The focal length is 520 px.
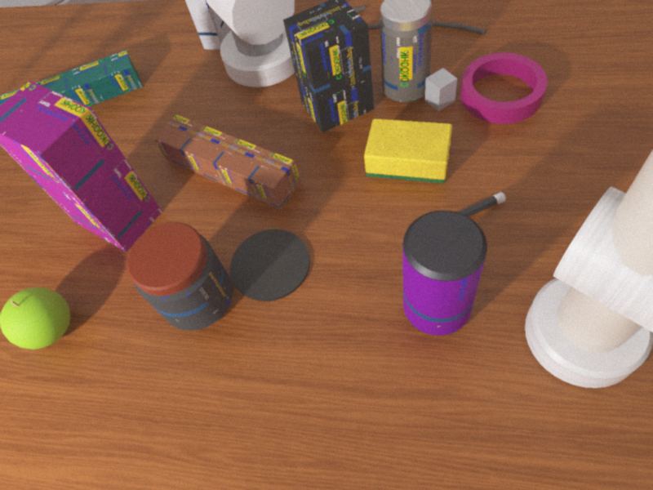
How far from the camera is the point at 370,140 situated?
59.0cm

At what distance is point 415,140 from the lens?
1.909 ft

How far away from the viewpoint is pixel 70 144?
0.48 m

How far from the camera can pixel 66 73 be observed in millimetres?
727

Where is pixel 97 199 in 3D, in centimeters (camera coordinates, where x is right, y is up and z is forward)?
(-23.5, 4.6, 53.0)

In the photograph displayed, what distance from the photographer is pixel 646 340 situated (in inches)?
17.16

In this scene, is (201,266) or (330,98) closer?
(201,266)

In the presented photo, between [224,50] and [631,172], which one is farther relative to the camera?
[224,50]

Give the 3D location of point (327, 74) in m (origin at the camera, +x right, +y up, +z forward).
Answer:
(0.001, 0.193, 0.587)

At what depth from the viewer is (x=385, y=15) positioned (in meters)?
0.57

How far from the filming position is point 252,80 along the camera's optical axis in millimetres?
702

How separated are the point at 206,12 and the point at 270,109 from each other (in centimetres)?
17.1

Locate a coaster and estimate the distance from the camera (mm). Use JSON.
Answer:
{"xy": [269, 265], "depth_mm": 559}

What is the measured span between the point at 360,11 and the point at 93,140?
1.509 feet

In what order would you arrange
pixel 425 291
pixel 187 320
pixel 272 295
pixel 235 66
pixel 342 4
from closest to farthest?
pixel 425 291 < pixel 187 320 < pixel 272 295 < pixel 342 4 < pixel 235 66

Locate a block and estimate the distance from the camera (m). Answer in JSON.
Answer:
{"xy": [441, 89], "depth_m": 0.620}

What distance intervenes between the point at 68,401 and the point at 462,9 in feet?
2.33

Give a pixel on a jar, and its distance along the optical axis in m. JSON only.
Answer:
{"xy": [406, 47], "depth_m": 0.588}

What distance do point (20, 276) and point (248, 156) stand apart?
0.30 metres

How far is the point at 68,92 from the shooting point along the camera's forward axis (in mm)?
712
